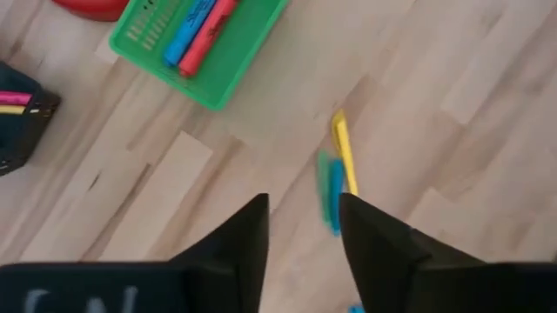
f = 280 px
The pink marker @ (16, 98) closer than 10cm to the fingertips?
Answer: no
